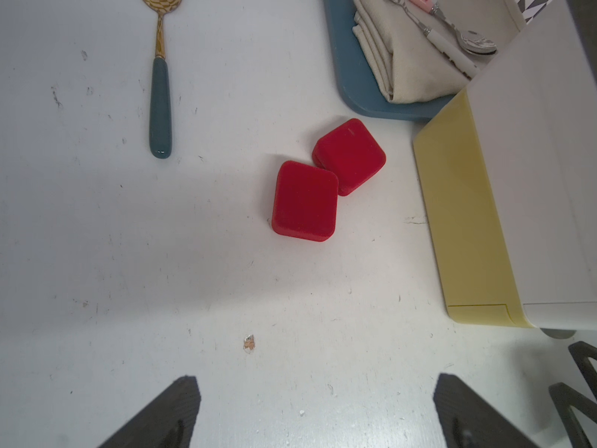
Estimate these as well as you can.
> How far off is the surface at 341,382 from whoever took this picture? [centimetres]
21.1 centimetres
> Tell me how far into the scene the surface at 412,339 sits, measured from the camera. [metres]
0.238 metres
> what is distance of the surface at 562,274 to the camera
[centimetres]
16.1 centimetres
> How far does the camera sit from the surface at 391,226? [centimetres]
26.6 centimetres
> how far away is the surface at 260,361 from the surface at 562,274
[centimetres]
22.2 centimetres
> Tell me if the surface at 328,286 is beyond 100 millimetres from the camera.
yes
